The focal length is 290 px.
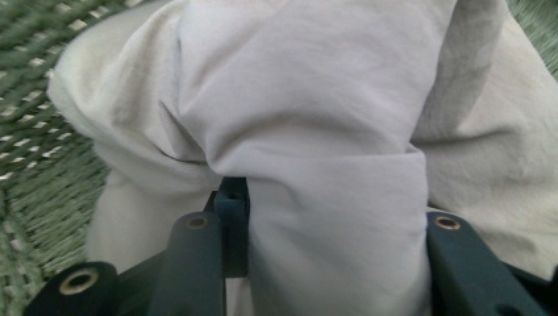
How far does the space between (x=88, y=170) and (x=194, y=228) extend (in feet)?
0.481

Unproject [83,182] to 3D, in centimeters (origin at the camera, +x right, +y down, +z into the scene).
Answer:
(-12.1, 1.6, 17.7)

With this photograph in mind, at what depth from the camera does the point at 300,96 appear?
67mm

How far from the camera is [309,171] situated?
0.217 ft

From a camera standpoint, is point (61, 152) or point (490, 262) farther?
point (61, 152)

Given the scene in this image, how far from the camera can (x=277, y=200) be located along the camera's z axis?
7.0cm

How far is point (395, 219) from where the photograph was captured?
0.064 meters

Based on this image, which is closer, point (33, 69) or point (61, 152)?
point (33, 69)

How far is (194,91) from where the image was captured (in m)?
0.083

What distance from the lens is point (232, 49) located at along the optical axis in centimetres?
8.1

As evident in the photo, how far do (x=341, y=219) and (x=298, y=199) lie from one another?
0.011 metres

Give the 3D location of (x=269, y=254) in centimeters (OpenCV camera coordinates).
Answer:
(-0.2, 2.5, 7.2)

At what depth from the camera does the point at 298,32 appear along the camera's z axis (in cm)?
6.9

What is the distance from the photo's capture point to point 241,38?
80 millimetres

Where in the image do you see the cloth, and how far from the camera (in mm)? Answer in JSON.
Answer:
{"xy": [316, 119], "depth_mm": 68}

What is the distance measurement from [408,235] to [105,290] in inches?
2.56

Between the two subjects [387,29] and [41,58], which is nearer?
[387,29]

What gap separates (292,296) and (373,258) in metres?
0.022
